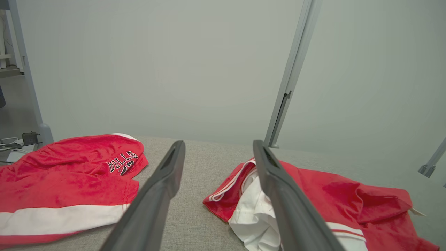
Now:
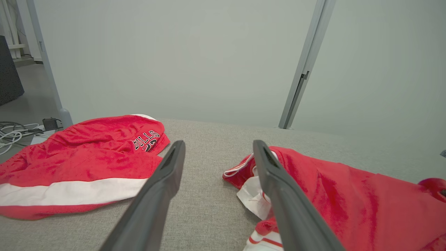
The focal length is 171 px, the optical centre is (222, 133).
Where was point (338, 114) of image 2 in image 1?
[321, 131]
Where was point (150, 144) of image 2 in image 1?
[127, 166]
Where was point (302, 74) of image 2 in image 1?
[285, 94]
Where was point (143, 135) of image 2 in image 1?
[120, 156]
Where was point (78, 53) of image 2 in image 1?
[62, 68]
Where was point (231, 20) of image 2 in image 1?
[216, 42]
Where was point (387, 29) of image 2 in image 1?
[363, 53]
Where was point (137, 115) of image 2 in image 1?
[116, 134]
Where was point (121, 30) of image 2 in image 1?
[107, 48]
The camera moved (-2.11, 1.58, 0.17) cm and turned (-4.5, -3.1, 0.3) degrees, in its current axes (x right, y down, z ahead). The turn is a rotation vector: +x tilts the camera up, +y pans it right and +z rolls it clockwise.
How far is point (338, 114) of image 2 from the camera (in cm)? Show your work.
Match in image 1: (321, 131)
Lens distortion: small
With the camera's turn undone = (321, 131) rotated by (4.5, 3.1, -0.3) degrees = (334, 117)
Parallax in x = 334 - 338 = -4 px, too small to triangulate
Estimated depth ≈ 79.4 cm
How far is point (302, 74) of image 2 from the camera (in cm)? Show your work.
Match in image 1: (285, 94)
Lens distortion: small
With the camera's turn undone = (285, 94) rotated by (4.5, 3.1, -0.3) degrees = (297, 78)
Parallax in x = 297 - 302 = -5 px, too small to triangulate
Estimated depth ≈ 70.9 cm
